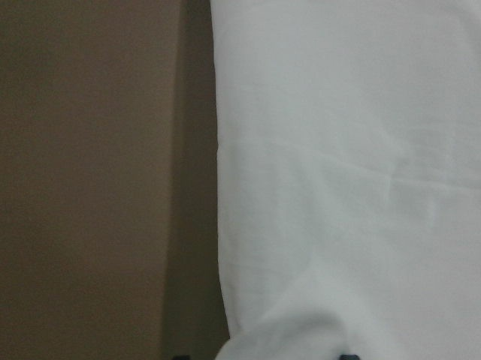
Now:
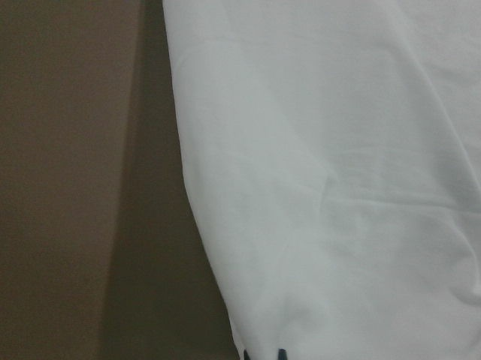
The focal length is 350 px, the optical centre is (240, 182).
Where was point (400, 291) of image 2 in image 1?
[476, 286]
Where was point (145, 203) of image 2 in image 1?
[196, 184]
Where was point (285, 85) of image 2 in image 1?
[346, 52]
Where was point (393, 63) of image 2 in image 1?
[462, 29]
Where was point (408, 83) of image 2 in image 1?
[479, 52]
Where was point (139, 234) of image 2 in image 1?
[190, 218]
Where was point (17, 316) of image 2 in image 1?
[58, 310]
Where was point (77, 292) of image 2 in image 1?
[124, 283]
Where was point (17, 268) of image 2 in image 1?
[57, 255]
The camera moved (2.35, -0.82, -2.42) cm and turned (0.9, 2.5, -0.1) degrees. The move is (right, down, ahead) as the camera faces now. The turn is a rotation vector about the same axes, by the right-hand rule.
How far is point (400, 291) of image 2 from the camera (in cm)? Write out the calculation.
Same point in image 1: (476, 286)
Lens distortion: small
Corrected for the turn = (476, 286) rotated by (-0.9, -2.5, 0.1) degrees = (455, 289)
Shift in x = 455 - 400 = 55 px
Pixels from centre = 455 - 240 = 215 px
Depth = (focal length * move right - pixels from centre * move ahead) / shift = (350 * 2.35 - 215 * (-2.42)) / 55 = (822.5 - (-520.3)) / 55 = 1342.8 / 55 = 24.4 cm
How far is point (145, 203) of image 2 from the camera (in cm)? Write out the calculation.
Same point in image 1: (196, 184)
Lens distortion: small
Corrected for the turn = (196, 184) rotated by (-0.9, -2.5, 0.1) degrees = (180, 189)
Shift in x = 180 - 145 = 35 px
Pixels from centre = 180 - 240 = -60 px
Depth = (focal length * move right - pixels from centre * move ahead) / shift = (350 * 2.35 - (-60) * (-2.42)) / 35 = (822.5 - 145.2) / 35 = 677.3 / 35 = 19.4 cm
